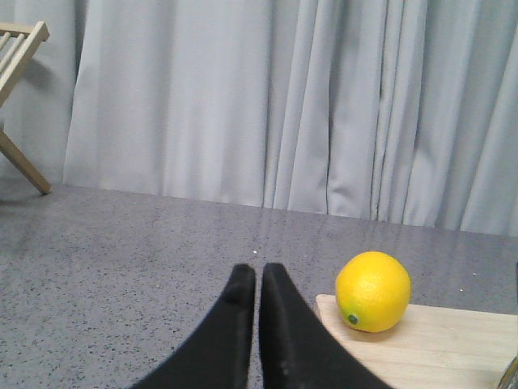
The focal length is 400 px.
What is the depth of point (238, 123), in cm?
71.5
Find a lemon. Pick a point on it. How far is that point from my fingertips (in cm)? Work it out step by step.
Where the fingertips would meet: pixel (258, 291), depth ~ 11.6 cm
Lemon: pixel (373, 283), depth ~ 36.1 cm
Forward = object depth - fingertip depth = 36.1 - 11.6 = 24.5 cm
Right of the fingertips ~ 10.3 cm
Down from the fingertips ~ 6.1 cm
Straight-line distance = sqrt(forward**2 + right**2 + down**2) = sqrt(24.5**2 + 10.3**2 + 6.1**2) = 27.3 cm
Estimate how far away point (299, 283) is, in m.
0.493
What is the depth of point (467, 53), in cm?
67.9
